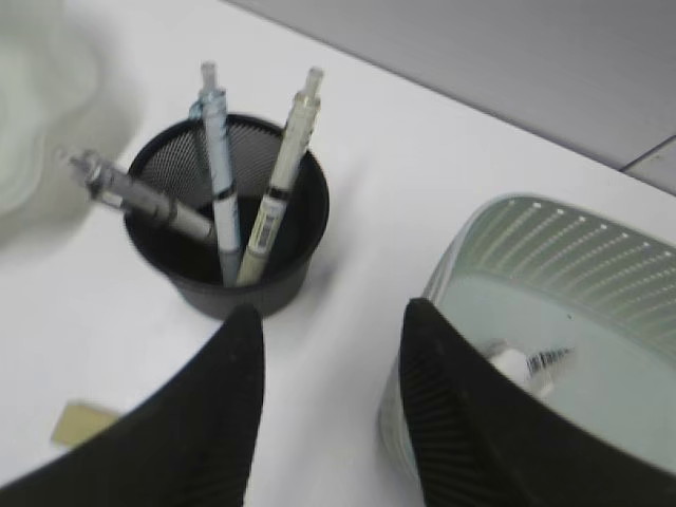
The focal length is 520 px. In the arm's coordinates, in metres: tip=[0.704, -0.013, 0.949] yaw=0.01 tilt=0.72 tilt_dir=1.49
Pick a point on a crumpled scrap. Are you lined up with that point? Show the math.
Crumpled scrap: at (525, 364)
Where the gripper would land if lowered straight down: (303, 370)
Gap right in the picture ~ 0.130 m
Gap up in the picture ~ 0.003 m
Picture right, in the arm's axes = (cos(yaw), sin(yaw)) = (cos(0.01), sin(0.01)) = (1.000, 0.010)
Picture up, in the arm's axes = (-sin(yaw), cos(yaw)) = (-0.010, 1.000)
Move = gap right * picture right + gap up * picture up = 0.130 * (1.000, 0.010) + 0.003 * (-0.010, 1.000) = (0.130, 0.004) m
Target = tip + move = (0.704, -0.013) + (0.130, 0.004) = (0.834, -0.009) m
Distance to move = sqrt(0.130**2 + 0.004**2) = 0.130 m
Lined up (within 0.02 m)? 0.130 >= 0.02, so no
